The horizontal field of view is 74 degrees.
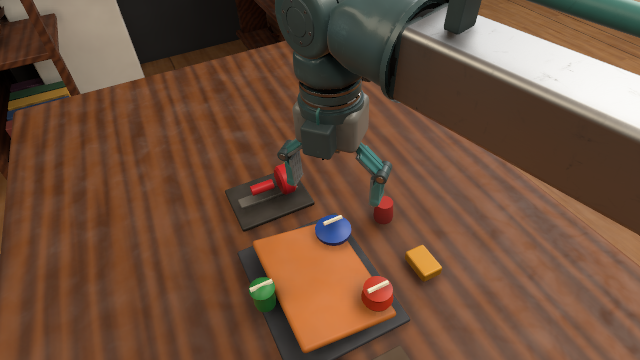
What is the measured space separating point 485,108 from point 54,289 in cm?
59.4

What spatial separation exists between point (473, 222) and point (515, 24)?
275.1 cm

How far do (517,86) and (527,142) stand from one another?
0.119 ft

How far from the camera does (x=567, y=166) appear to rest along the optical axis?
0.811ft

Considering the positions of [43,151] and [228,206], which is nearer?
[228,206]

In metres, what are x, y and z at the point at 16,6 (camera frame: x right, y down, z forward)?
(-1.310, -0.749, 1.819)

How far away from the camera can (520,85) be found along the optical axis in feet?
0.802

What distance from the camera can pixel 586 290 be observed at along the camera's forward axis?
537 mm

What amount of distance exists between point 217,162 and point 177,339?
12.91 inches

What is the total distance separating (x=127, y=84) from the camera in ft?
3.172

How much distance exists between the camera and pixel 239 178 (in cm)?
72.0

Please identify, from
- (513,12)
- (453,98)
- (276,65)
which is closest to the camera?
(453,98)

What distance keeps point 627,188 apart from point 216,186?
0.589 meters

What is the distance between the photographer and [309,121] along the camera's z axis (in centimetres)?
42.6

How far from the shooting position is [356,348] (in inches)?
19.47

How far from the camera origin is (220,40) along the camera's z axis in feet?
9.390

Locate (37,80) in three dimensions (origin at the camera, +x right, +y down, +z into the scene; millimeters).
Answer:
(-1404, -495, 2094)

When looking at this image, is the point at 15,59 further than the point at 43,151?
Yes

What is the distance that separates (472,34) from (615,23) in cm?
8.4

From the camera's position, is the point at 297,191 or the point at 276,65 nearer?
the point at 297,191

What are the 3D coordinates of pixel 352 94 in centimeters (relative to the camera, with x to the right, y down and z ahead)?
(3.2, -8.3, 40.9)

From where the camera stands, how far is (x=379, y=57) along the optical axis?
12.09 inches

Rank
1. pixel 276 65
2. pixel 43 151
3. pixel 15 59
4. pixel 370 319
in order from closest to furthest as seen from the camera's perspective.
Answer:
pixel 370 319 < pixel 43 151 < pixel 276 65 < pixel 15 59
